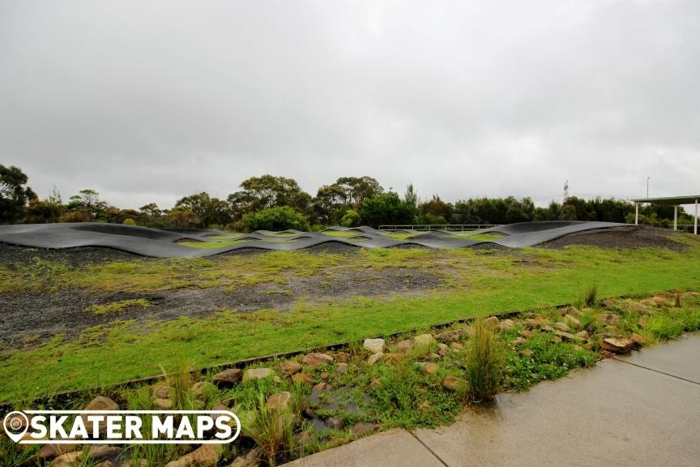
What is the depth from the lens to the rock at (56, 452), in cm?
152.2
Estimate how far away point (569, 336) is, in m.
2.809
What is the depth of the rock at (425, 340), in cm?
275.0
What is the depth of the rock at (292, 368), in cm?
230.7
